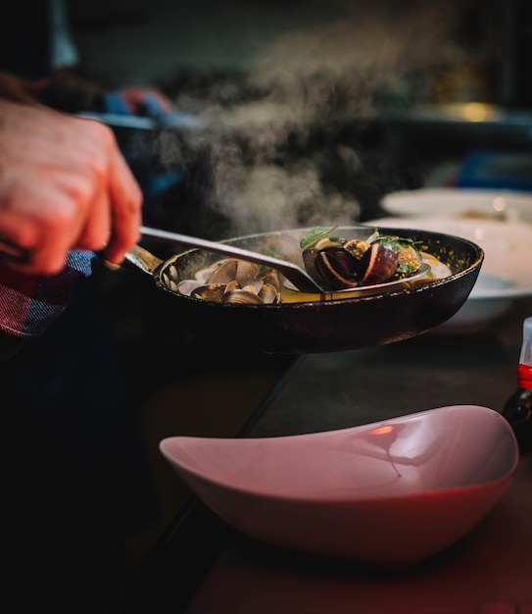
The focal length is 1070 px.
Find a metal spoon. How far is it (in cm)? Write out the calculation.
Position in the image: (240, 253)
Edges: (142, 226), (326, 290)
Apparent size = √((326 - 142)² + (290 - 226)²) = 195 px
Real size ≈ 15.5 cm
Distance = focal length · real size / apparent size = 1070 · 15.5 / 195 = 85.1 cm
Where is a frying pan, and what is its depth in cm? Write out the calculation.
Position in the image: (321, 313)
Edges: (174, 304), (468, 292)
Apparent size = √((468 - 174)² + (304 - 292)²) = 294 px
Real size ≈ 22.7 cm
Distance = focal length · real size / apparent size = 1070 · 22.7 / 294 = 82.6 cm
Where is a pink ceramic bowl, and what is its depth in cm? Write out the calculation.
Position in the image: (358, 482)
Edges: (190, 487), (510, 476)
Apparent size = √((510 - 190)² + (487 - 476)²) = 320 px
Real size ≈ 23.3 cm
Distance = focal length · real size / apparent size = 1070 · 23.3 / 320 = 77.9 cm
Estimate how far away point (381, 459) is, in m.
0.817
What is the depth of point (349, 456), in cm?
82.0
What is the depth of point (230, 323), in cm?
82.6
